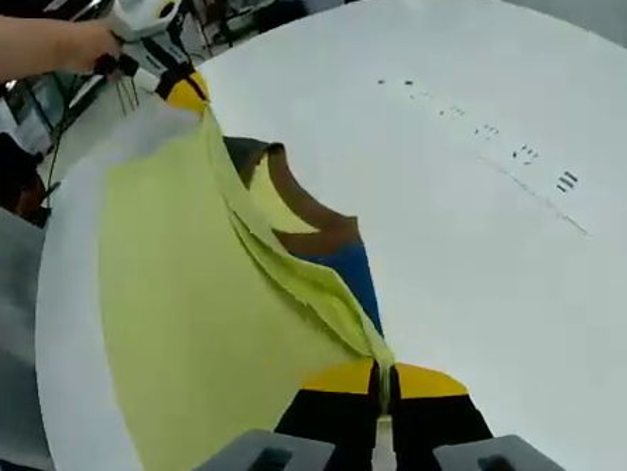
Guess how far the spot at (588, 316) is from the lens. Its depth is about 4.6in.
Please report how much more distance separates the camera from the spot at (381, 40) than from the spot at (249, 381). By about 9.6in.
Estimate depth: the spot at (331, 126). Maybe 11.0in.
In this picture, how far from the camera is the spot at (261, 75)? The camera is 16.4in from the spot at (261, 75).
